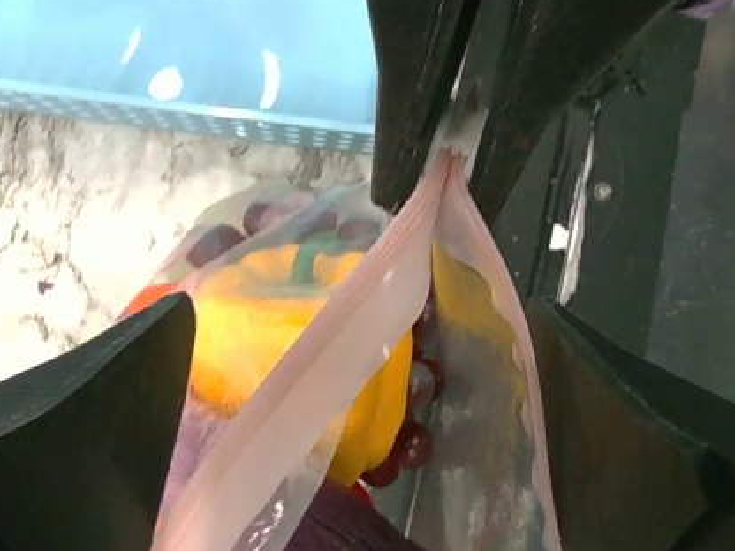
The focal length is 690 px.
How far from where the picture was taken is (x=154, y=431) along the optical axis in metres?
0.127

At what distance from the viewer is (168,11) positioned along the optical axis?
1.371 feet

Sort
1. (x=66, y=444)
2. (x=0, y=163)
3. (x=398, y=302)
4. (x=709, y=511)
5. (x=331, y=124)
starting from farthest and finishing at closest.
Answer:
1. (x=0, y=163)
2. (x=331, y=124)
3. (x=398, y=302)
4. (x=66, y=444)
5. (x=709, y=511)

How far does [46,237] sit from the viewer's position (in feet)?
1.336

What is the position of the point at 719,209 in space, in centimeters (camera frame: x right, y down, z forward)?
(23.5, -4.4, 45.1)

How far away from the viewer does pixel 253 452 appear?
0.424 ft

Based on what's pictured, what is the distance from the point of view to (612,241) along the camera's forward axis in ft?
1.450

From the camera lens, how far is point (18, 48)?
1.337 feet

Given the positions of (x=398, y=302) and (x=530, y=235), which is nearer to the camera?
(x=398, y=302)

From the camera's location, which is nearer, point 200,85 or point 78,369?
point 78,369

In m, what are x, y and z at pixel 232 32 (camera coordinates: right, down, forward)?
(-0.084, -0.151, 0.421)

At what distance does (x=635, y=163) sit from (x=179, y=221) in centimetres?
29.3

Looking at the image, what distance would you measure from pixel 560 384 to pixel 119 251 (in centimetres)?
34.3

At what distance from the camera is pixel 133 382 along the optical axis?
116 millimetres

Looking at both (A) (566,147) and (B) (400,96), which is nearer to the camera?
(B) (400,96)

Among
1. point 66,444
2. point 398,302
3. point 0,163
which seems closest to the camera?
point 66,444

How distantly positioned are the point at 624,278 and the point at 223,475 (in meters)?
0.369

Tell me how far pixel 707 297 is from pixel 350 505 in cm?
34.8

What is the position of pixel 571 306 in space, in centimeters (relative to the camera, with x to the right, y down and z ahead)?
(12.9, 1.9, 43.7)

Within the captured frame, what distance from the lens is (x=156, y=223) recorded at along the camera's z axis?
0.414 m

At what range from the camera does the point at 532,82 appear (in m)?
0.095

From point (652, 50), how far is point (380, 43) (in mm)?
418

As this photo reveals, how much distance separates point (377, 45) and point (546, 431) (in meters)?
0.079
